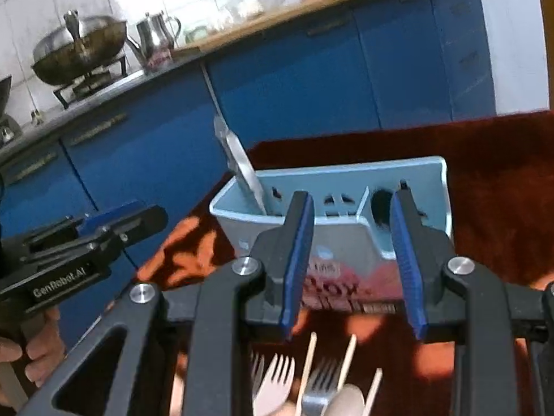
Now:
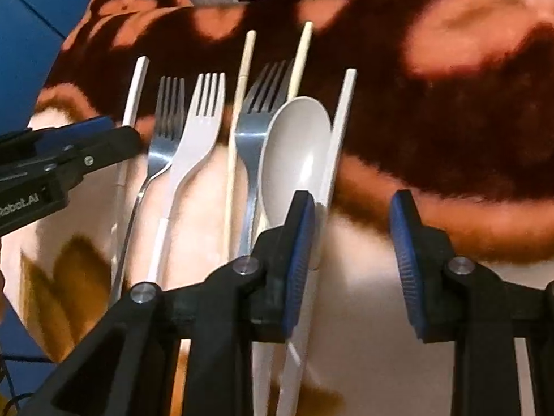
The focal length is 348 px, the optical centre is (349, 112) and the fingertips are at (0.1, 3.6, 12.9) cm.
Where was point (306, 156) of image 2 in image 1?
out of view
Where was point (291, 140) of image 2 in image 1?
[340, 410]
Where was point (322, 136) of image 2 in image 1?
[359, 409]
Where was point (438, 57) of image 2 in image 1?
[437, 364]
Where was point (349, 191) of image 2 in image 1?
out of view
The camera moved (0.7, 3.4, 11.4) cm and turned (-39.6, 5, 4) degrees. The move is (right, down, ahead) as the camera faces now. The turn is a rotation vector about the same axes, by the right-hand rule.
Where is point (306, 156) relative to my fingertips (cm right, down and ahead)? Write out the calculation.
Same point in image 1: out of view, so can't triangulate
Depth ~ 14.0 cm
Right of the camera = (x - centre x) * depth / focal length = (306 - 349) * 14.0 / 348 = -1.7 cm
Down from the camera = (y - centre y) * depth / focal length = (156 - 112) * 14.0 / 348 = 1.8 cm
Offset = (right, down, depth) - fingertips = (-1.7, 1.8, 14.0) - (0.1, 3.6, 12.9) = (-1.8, -1.8, 1.1) cm
Would the fingertips close on that exact spot? no
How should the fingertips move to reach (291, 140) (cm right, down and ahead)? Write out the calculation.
Same point in image 1: (340, 410)
Lens distortion: too large to triangulate
Depth ~ 14.0 cm
Right of the camera = (x - centre x) * depth / focal length = (291 - 349) * 14.0 / 348 = -2.3 cm
Down from the camera = (y - centre y) * depth / focal length = (140 - 112) * 14.0 / 348 = 1.1 cm
Offset = (right, down, depth) - fingertips = (-2.3, 1.1, 14.0) - (0.1, 3.6, 12.9) = (-2.4, -2.5, 1.1) cm
Would the fingertips close on that exact spot? no
